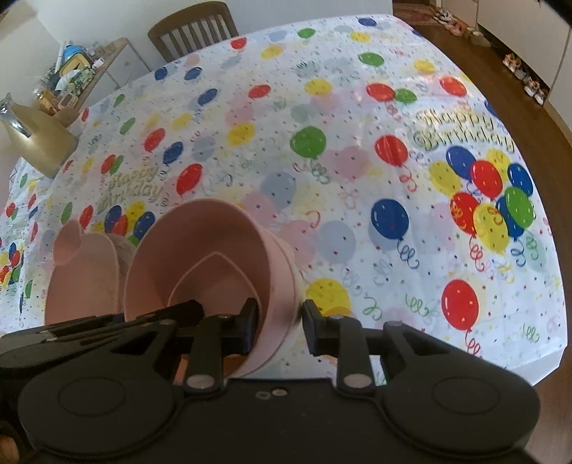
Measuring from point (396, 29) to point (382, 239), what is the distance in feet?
1.608

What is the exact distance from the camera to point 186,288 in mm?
170

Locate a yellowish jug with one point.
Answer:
[39, 142]

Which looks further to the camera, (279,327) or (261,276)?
(261,276)

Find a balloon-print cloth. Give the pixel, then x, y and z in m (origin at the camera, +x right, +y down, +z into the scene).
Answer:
(321, 142), at (0.051, -0.125, 0.310)

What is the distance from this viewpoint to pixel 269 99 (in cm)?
36.7

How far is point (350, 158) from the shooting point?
0.292 m

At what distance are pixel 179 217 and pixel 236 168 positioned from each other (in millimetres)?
194

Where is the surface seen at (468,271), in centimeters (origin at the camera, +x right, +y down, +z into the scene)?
(18.3, 2.7, 21.2)

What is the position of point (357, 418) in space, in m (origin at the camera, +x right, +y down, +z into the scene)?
(0.016, 0.036, 0.044)

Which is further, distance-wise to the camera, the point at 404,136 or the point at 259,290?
the point at 404,136

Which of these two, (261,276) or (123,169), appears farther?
(123,169)

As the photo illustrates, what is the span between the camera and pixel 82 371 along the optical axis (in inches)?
1.92

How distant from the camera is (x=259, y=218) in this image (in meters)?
0.293

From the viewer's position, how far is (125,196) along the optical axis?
0.378 m

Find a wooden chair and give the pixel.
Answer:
[195, 28]

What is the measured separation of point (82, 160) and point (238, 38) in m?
0.476

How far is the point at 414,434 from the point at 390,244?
227mm

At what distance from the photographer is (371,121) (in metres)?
0.305

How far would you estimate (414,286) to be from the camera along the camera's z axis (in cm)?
22.3
